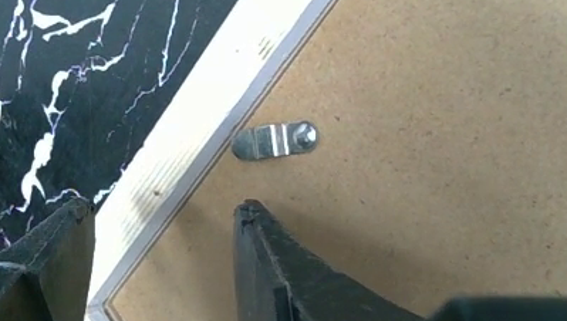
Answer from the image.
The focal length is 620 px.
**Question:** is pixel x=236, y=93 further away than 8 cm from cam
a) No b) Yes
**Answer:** b

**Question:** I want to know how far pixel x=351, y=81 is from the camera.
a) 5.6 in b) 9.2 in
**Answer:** a

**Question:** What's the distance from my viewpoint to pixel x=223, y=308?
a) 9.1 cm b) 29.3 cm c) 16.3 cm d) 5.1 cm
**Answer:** c

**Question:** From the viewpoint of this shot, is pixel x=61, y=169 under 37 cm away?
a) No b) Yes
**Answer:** b

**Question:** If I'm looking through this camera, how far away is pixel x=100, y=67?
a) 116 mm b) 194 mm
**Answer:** b

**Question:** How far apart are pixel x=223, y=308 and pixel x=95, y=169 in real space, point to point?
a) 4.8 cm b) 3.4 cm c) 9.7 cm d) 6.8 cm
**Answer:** d

